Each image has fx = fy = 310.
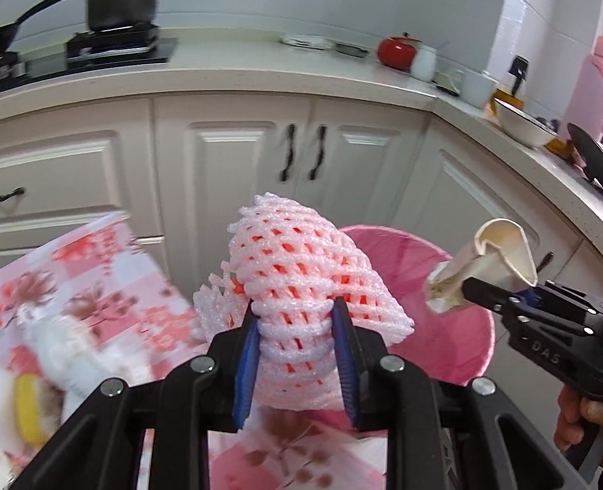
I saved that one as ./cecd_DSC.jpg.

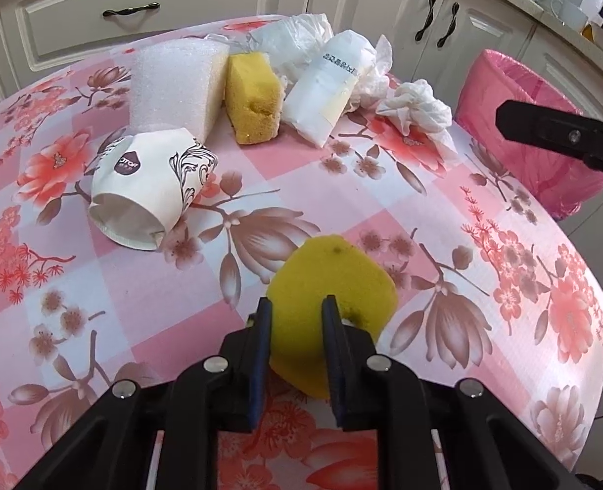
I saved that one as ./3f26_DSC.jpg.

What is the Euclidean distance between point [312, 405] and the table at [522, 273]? Roughly 0.184 m.
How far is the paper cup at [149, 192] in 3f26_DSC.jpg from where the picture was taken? Roughly 0.119 m.
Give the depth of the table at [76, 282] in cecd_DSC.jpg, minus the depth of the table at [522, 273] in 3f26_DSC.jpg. 0.120 m.
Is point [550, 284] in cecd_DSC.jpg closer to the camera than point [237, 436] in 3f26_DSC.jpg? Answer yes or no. No.
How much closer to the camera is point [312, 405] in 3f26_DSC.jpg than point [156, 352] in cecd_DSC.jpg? 0.150 m.
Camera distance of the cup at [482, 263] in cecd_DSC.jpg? Roughly 0.201 m.
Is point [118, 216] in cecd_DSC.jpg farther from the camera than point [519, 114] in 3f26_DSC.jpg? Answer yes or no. Yes.
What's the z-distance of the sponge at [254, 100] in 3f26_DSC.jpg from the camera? Roughly 0.170 m.
